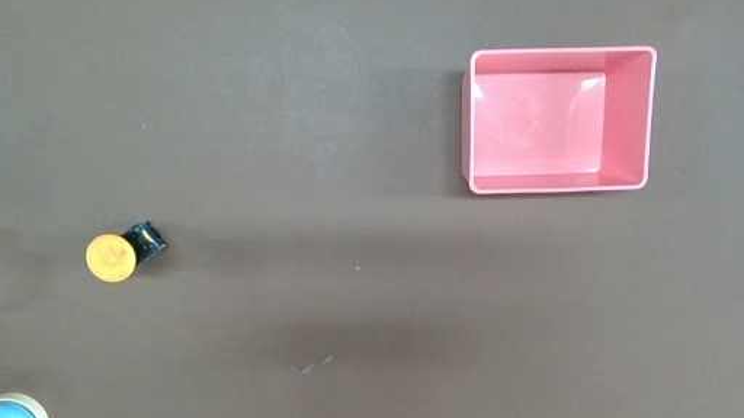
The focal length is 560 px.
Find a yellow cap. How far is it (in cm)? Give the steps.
Pixel: (109, 253)
Edge pixels: (93, 240), (129, 276)
Size in the image = √((129 - 93)² + (276 - 240)²) = 51 px
True size ≈ 3.9 cm
Distance = focal length × true size / size in the image = 560 × 3.9 / 51 = 42.8 cm
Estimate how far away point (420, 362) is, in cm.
55.3
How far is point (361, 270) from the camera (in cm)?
53.1
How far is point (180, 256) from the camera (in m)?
0.52
